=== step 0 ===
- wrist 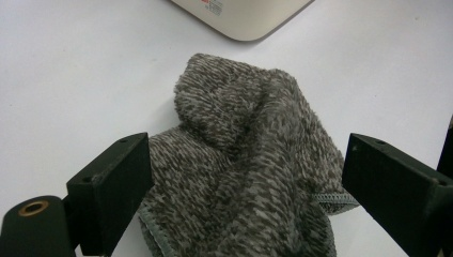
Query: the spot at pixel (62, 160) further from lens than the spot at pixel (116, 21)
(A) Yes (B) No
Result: B
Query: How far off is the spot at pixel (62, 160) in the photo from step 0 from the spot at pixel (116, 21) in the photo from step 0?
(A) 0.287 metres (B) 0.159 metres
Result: B
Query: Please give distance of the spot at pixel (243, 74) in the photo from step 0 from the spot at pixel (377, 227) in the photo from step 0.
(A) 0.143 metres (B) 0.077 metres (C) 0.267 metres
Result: A
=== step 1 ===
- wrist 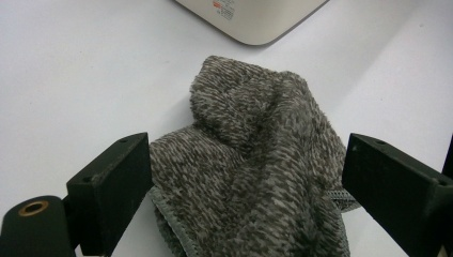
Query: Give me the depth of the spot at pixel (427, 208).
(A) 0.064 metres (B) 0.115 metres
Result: A
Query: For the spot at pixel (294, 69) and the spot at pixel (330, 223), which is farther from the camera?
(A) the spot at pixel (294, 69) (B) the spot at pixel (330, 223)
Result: A
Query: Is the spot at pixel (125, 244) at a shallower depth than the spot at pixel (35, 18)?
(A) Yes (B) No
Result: A
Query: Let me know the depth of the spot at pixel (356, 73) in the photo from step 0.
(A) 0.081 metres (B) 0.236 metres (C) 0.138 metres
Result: B
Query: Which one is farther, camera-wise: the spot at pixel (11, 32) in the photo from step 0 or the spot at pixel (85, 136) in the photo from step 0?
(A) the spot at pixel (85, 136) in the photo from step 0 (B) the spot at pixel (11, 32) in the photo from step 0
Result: B
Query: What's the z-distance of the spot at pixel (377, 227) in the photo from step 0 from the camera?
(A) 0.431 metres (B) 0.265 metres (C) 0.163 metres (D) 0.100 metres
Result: C
